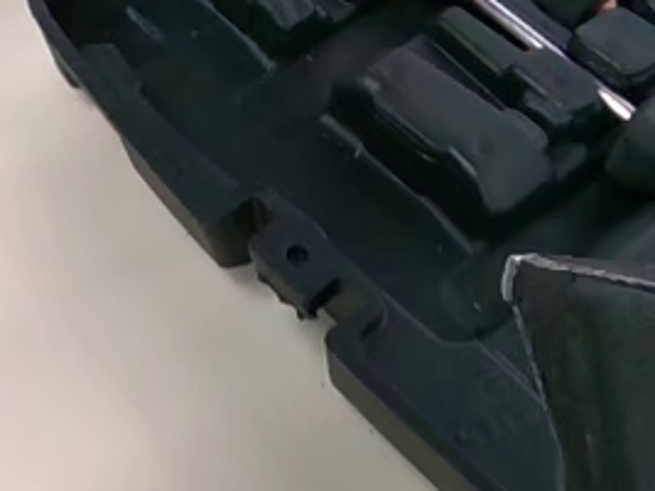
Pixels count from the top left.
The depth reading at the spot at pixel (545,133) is 237mm.
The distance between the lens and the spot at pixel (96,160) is 251mm.
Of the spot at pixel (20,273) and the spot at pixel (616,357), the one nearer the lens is the spot at pixel (616,357).
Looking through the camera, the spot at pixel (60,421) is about 214mm away.
